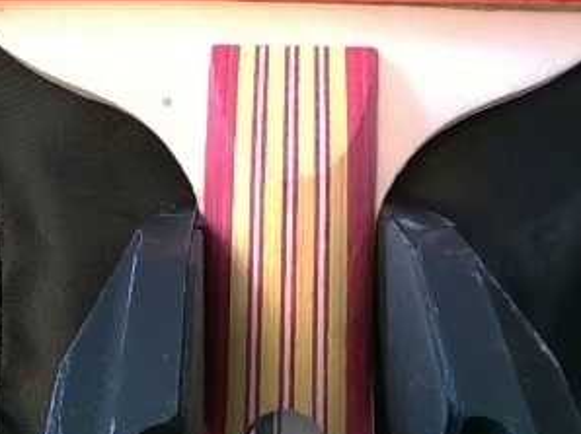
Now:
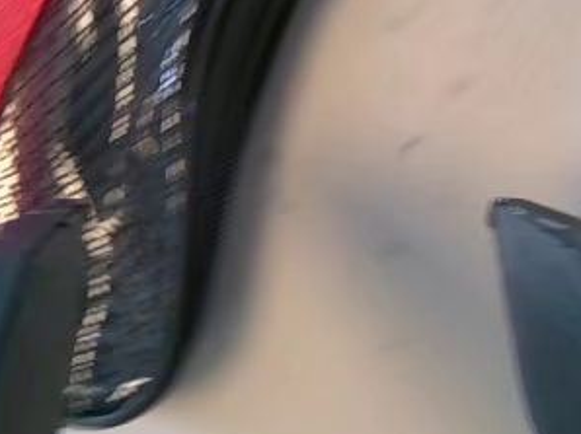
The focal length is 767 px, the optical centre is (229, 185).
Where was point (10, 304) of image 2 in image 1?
on the gripper
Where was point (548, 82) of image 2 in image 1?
out of view
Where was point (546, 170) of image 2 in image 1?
out of view
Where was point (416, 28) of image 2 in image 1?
out of view
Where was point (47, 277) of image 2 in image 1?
on the gripper
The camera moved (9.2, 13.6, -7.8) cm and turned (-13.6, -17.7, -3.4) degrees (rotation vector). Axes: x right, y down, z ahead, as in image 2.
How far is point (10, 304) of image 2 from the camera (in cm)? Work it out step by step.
Same point in image 1: it moves with the camera, so can't triangulate
Depth by eye ≈ 9.1 cm
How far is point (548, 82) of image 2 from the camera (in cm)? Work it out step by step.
Same point in image 1: out of view, so can't triangulate
Depth by eye ≈ 15.4 cm
